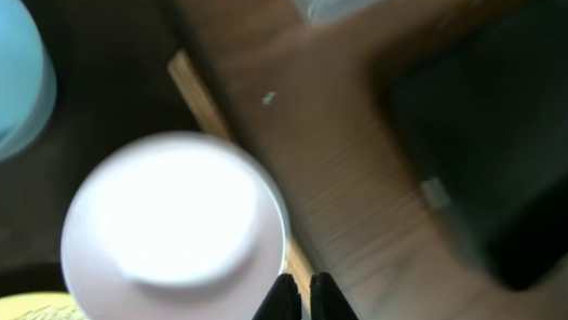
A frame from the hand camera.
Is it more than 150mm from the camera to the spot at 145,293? Yes
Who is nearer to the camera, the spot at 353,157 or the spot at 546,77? spot at 353,157
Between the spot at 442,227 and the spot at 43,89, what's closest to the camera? spot at 43,89
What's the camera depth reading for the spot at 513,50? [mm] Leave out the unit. 311
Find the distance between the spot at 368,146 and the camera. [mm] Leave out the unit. 277
